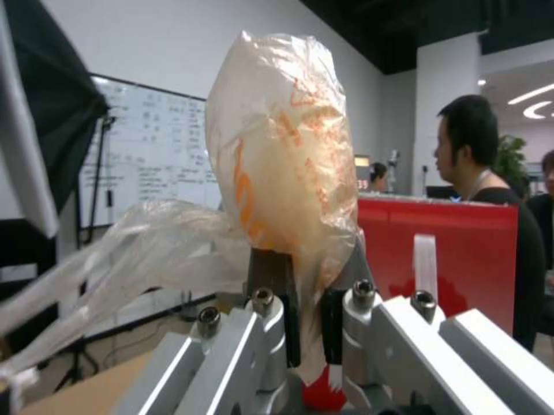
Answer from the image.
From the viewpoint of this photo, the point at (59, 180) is 38in away.
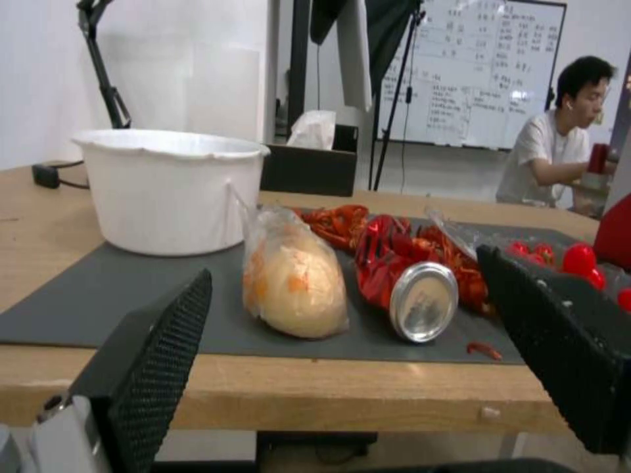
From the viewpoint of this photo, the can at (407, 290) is 9in away.
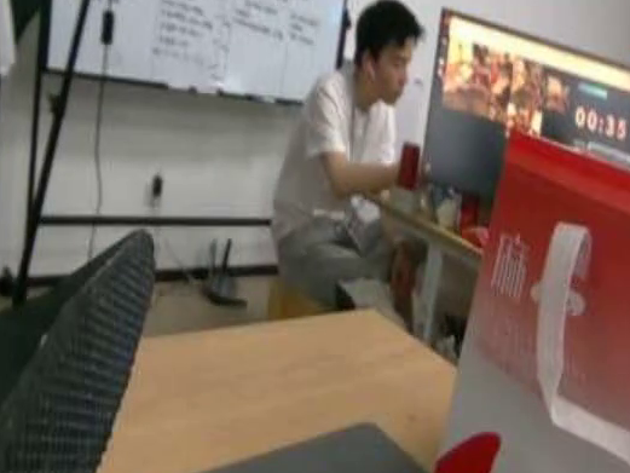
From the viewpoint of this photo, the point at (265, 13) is 107in away.
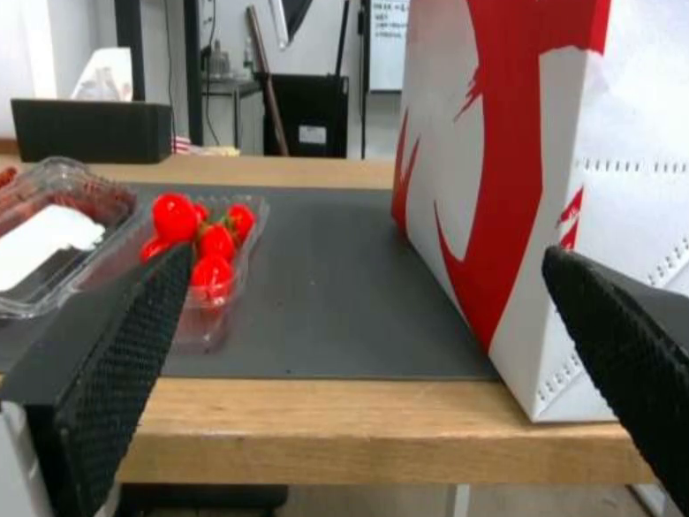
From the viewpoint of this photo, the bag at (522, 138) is 8in away.
